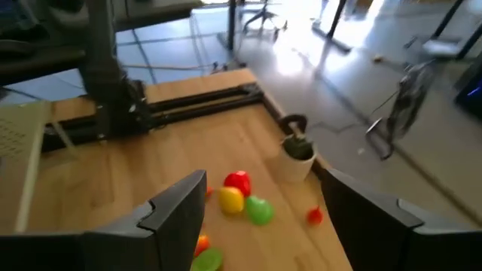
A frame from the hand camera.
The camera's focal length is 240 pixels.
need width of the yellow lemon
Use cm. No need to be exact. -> 5 cm
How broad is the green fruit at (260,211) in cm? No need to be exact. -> 5 cm or so.
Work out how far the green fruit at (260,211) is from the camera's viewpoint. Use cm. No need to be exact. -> 46 cm or so.
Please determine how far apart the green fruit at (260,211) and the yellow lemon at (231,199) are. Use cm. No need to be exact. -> About 6 cm, straight-line.
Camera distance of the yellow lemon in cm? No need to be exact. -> 45 cm from the camera.
